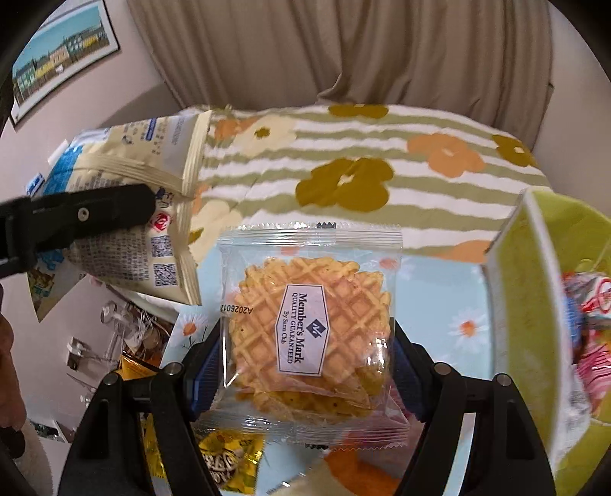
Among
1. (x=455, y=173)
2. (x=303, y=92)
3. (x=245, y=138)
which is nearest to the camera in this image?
(x=455, y=173)

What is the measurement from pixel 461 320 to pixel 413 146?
0.694 m

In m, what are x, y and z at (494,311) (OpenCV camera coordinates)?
(0.215, 0.058, 0.201)

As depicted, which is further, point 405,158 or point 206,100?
point 206,100

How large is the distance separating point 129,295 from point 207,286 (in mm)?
743

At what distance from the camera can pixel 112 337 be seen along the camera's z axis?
3.106 feet

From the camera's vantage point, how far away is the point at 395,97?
96.2 centimetres

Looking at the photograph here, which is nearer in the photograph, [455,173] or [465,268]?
[465,268]

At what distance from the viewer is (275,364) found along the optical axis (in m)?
0.093

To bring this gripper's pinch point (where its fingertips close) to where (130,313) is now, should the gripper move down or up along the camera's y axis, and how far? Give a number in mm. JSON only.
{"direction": "down", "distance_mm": 242}

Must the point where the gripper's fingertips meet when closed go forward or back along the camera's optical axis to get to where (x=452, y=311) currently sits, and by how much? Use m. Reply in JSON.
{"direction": "forward", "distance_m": 0.098}

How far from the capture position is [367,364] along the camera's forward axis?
0.092m

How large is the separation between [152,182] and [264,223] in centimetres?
48.3

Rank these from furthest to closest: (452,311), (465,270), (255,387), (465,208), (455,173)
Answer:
1. (455,173)
2. (465,208)
3. (465,270)
4. (452,311)
5. (255,387)

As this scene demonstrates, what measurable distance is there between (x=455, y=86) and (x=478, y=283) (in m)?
1.167

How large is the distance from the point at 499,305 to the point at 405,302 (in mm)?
116

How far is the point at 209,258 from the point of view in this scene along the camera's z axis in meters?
0.330

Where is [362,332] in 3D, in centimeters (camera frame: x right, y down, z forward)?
(2.5, 3.1, 9.8)

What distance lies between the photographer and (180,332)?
0.883 ft

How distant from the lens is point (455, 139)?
0.681 meters

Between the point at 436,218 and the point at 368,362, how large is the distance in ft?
1.797

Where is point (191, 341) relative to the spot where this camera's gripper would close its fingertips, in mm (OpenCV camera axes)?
(-147, 65, 131)

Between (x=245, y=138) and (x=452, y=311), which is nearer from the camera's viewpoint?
(x=452, y=311)

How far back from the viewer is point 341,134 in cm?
79.5

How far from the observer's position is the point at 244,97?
3.780 feet

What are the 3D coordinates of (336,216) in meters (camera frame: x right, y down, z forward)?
(0.074, -0.111, 0.570)

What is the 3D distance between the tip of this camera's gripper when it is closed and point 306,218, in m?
0.465
